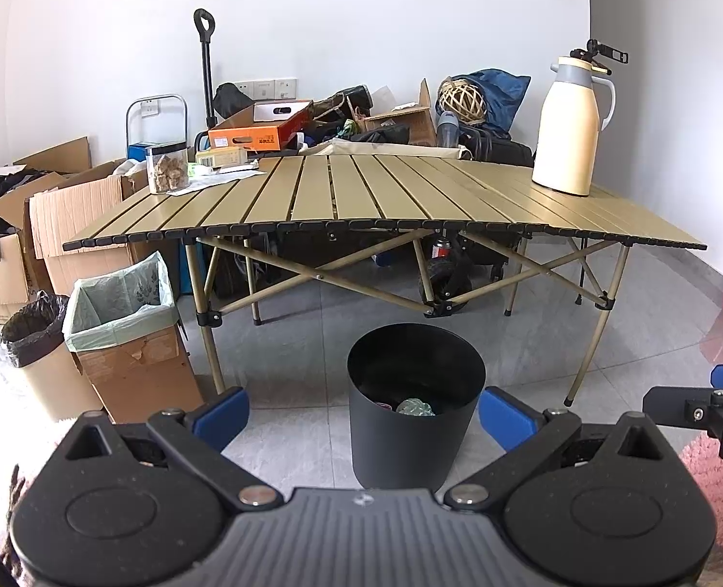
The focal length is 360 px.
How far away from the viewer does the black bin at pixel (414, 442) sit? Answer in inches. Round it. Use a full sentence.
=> The picture puts the black bin at pixel (414, 442) at a depth of 19 inches.
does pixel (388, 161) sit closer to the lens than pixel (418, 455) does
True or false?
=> False
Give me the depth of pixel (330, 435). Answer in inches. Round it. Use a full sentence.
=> Relative to the camera, pixel (330, 435) sits at a depth of 29 inches.
